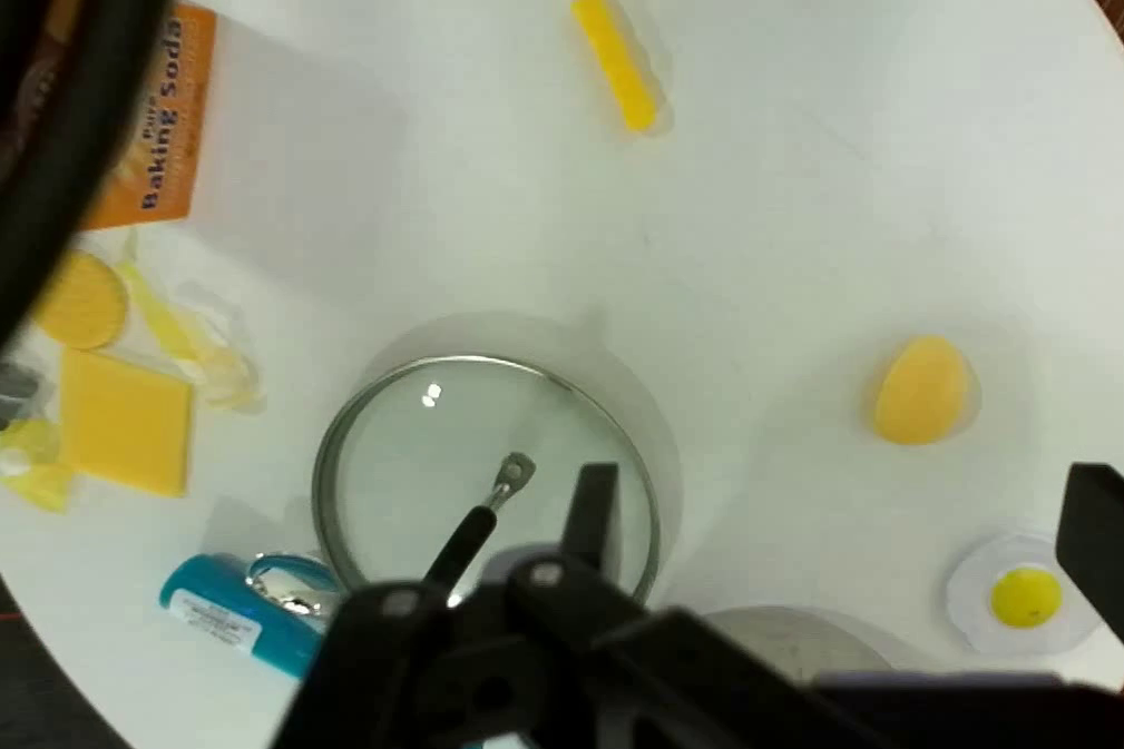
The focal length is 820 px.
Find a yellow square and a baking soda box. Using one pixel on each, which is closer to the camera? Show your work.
Yellow square: at (127, 424), depth ~ 40.7 cm
Baking soda box: at (164, 124), depth ~ 33.1 cm
Depths: 33.1 < 40.7
Closer: baking soda box
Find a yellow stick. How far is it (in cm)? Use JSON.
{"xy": [615, 66], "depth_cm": 32.5}
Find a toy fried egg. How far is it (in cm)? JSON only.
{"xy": [1023, 601], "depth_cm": 37.8}
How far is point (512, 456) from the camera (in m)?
0.387
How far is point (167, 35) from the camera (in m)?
0.324
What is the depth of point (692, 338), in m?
0.363
